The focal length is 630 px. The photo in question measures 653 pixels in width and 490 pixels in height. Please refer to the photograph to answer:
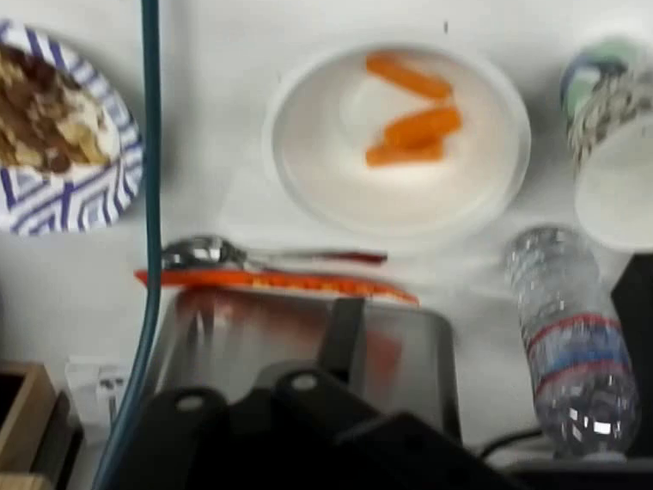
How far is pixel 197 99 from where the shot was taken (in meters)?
0.396

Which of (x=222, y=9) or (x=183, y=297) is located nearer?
(x=222, y=9)

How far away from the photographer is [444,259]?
18.83 inches

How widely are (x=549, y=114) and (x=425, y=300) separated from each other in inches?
7.56

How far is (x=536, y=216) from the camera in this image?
43.8 centimetres

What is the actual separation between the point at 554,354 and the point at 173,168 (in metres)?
0.274

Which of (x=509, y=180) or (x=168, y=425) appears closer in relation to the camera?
(x=168, y=425)

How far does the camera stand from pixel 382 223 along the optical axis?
42.5 cm

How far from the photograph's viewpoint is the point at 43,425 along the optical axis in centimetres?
60.2

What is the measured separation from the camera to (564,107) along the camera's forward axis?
1.156 feet

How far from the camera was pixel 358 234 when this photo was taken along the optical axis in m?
0.422

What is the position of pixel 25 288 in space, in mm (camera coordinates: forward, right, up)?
(536, -235, -35)

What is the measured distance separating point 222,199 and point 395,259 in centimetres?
13.4

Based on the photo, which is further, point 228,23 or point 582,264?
point 582,264

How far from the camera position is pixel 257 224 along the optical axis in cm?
46.7

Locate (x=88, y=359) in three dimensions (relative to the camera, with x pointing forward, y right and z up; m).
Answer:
(0.598, -0.211, -0.103)

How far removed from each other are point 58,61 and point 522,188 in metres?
0.288

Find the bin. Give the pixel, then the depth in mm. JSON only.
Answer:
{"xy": [421, 340], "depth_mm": 498}
